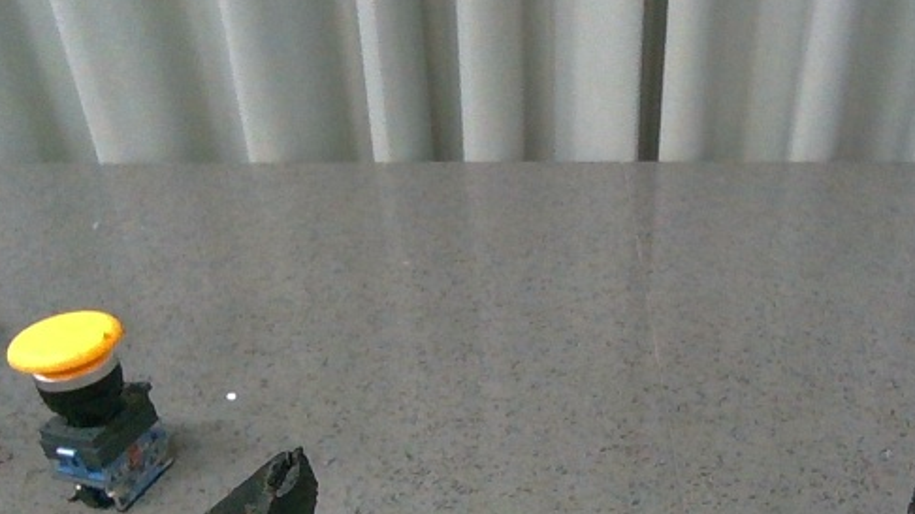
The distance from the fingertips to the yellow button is 268 mm.
